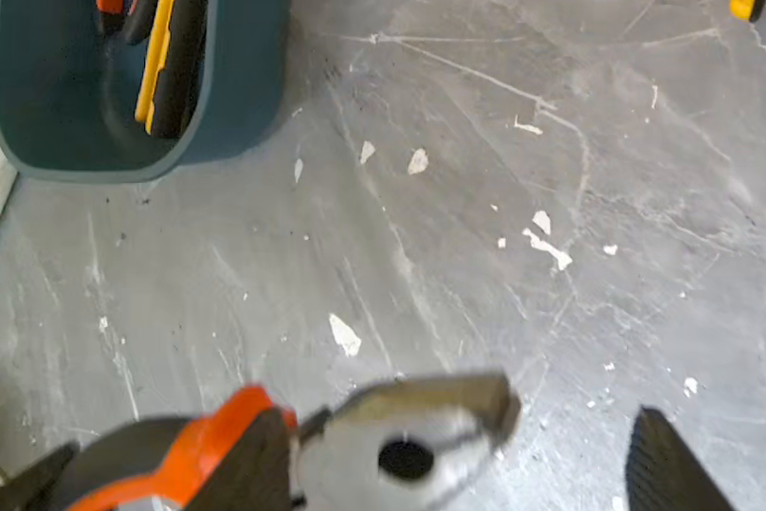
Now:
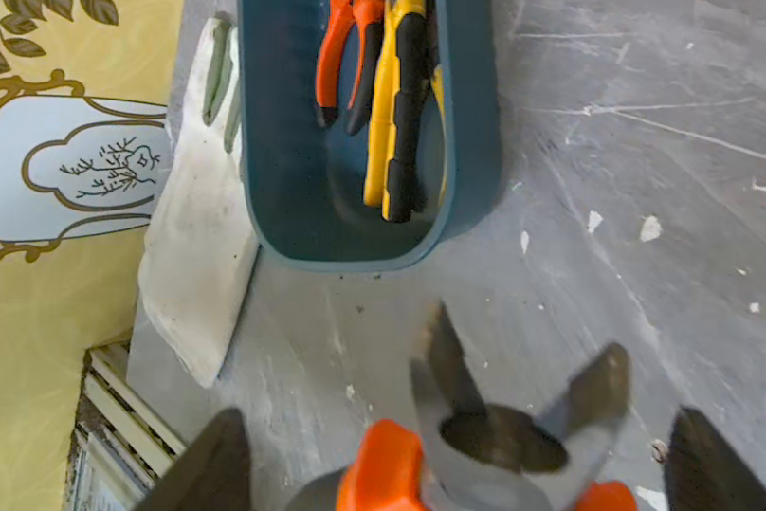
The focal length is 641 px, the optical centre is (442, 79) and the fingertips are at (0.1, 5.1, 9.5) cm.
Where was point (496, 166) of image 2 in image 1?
[277, 89]
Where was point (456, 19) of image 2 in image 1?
out of view
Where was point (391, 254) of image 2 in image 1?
[139, 166]
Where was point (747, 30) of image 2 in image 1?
out of view
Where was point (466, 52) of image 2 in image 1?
out of view
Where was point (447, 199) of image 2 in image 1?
[201, 112]
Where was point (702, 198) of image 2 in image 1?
[468, 133]
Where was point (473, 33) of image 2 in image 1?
out of view
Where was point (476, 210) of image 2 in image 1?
[252, 134]
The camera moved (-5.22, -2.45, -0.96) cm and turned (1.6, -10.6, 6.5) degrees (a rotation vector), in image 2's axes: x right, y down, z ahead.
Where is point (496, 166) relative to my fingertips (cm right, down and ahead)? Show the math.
Same point in image 1: (277, 89)
Lens distortion: small
With the camera's turn undone = (277, 89) rotated by (-1.6, 10.6, -6.5) degrees = (402, 118)
Parallax in x = 402 - 496 = -94 px
Pixels from centre = 402 - 442 = -40 px
Depth = (focal length * move right - pixels from centre * move ahead) / parallax = (641 * (-5.22) - (-40) * (-0.96)) / (-94) = (-3346.02 - 38.4) / (-94) = -3384.42 / (-94) = 36.0 cm
Right of the camera: about 3.1 cm
Down from the camera: about 4.5 cm
Offset = (right, down, depth) - fingertips = (3.1, 4.5, 36.0) - (0.1, 5.1, 9.5) = (3.0, -0.6, 26.5) cm
Between the fingers? no
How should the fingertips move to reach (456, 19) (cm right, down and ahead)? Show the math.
Same point in image 1: out of view, so can't triangulate
Estimated depth: about 33.4 cm
Right of the camera: about 0.8 cm
Down from the camera: about -2.9 cm
Offset = (right, down, depth) - fingertips = (0.8, -2.9, 33.4) - (0.1, 5.1, 9.5) = (0.7, -8.0, 23.9) cm
Between the fingers? no
